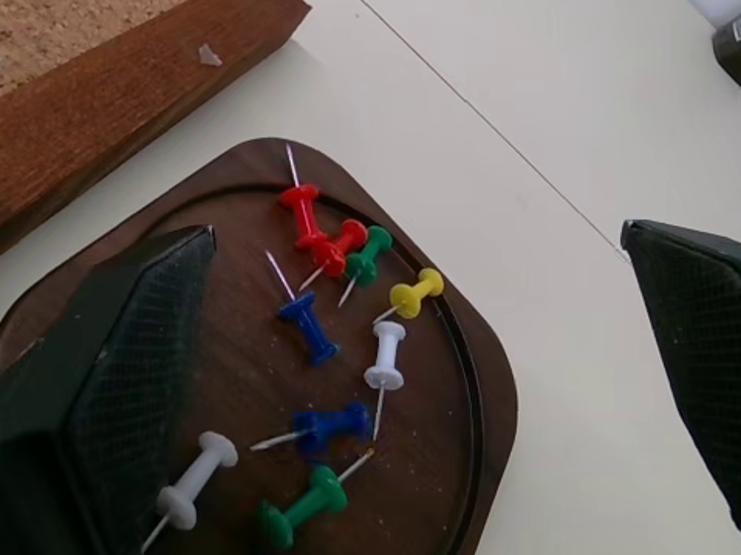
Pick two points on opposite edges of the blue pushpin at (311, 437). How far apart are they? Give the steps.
True size ≈ 1.0 cm
Edge pixels: (307, 411), (315, 455)
Apparent size = √((315 − 307)² + (455 − 411)²) = 45 px
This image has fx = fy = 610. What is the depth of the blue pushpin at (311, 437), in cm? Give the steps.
Depth = focal length × true size / apparent size = 610 × 1.0 / 45 = 13.6 cm
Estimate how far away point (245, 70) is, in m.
0.189
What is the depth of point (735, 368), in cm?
7.3
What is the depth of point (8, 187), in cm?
11.4
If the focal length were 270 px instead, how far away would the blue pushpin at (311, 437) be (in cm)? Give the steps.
Depth = focal length × true size / apparent size = 270 × 1.0 / 45 = 6.0 cm
